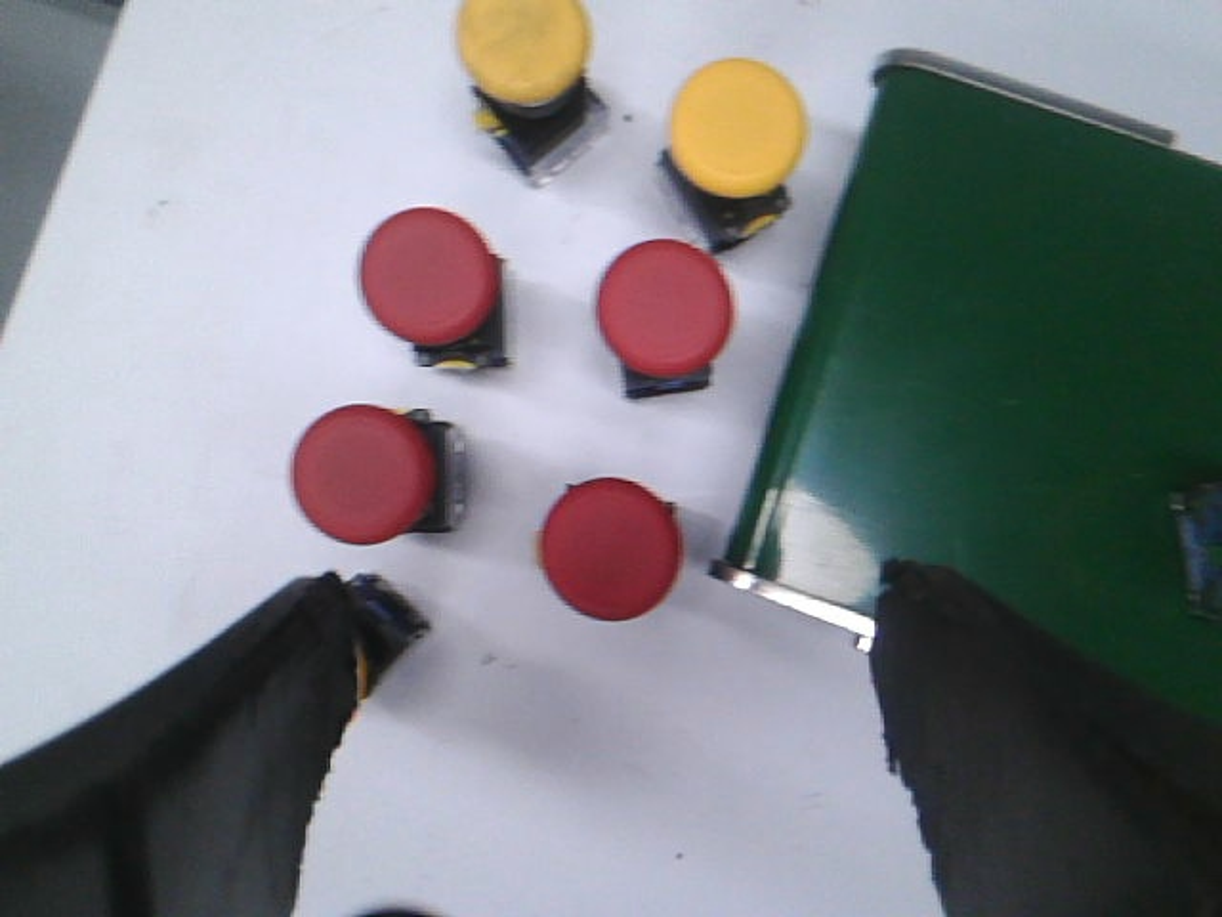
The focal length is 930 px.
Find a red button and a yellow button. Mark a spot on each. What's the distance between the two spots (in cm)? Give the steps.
Red button: at (363, 459), depth: about 25.4 cm
Yellow button: at (736, 115), depth: about 25.8 cm
Gap in the image plane: about 13.8 cm
Depth gap = 25.8 - 25.4 = 0.4 cm
Straight-line distance = sqrt(gap in the image plane^2 + depth gap^2) = sqrt(13.8^2 + 0.4^2) = 13.8 cm
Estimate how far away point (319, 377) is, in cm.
33.2
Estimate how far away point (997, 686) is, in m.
0.088
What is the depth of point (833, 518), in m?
0.255
